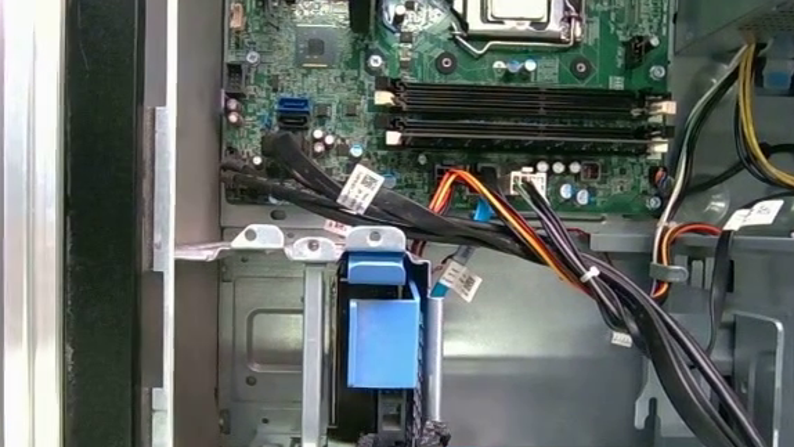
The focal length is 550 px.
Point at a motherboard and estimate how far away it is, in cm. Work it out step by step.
Location: (425, 40)
Opposite edges: (226, 60), (667, 60)
Size in the image = 667 - 226 = 441 px
Actual size ≈ 24.4 cm
Distance = focal length × actual size / size in the image = 550 × 24.4 / 441 = 30.4 cm
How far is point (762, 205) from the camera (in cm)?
23.5
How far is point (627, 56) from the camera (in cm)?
29.8
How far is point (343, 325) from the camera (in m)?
0.165
